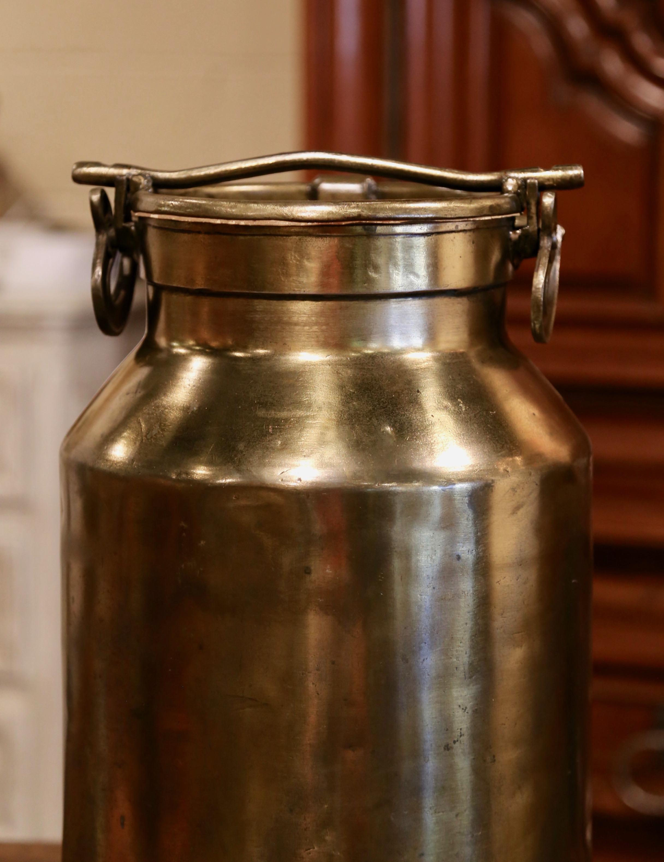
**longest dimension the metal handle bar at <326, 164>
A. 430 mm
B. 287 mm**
B

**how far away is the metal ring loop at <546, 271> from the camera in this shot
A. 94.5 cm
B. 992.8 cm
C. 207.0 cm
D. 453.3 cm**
A

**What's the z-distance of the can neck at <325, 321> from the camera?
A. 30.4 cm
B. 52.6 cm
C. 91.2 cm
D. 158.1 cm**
C

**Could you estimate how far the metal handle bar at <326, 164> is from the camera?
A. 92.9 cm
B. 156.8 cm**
A

